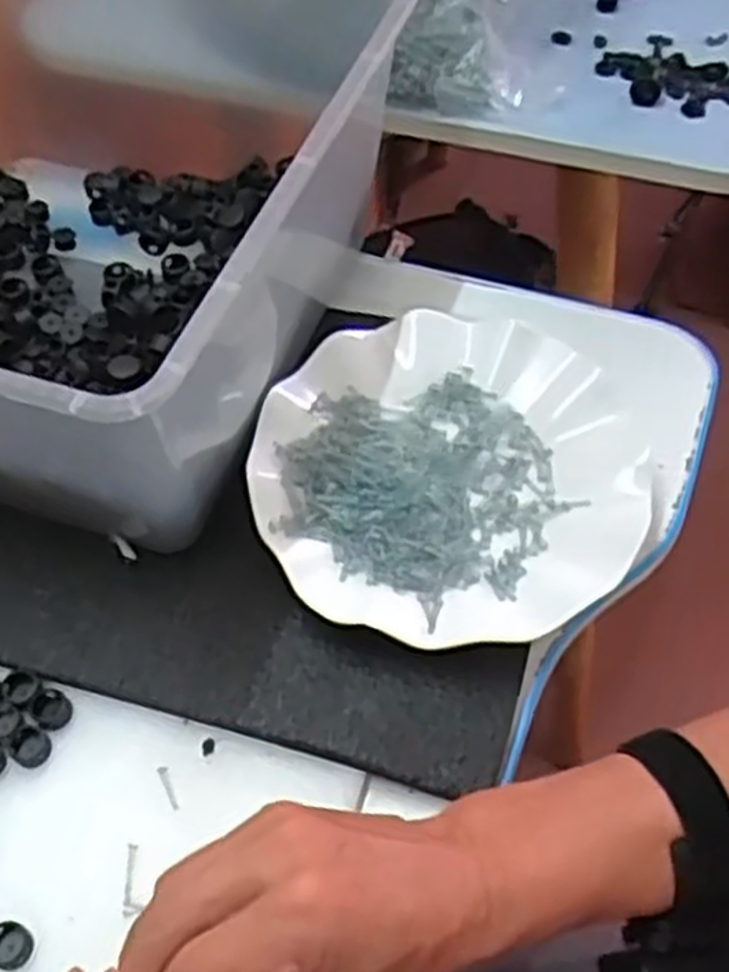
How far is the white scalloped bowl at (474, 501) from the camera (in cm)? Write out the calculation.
Endpoints: (246, 478), (654, 478)
Physical size ≈ 19.6 cm
Size in the image = 654 - 246 = 408 px
Focal length ≈ 1020 px
Distance from the camera = focal length * physical size / size in the image = 1020 * 19.6 / 408 = 49.0 cm
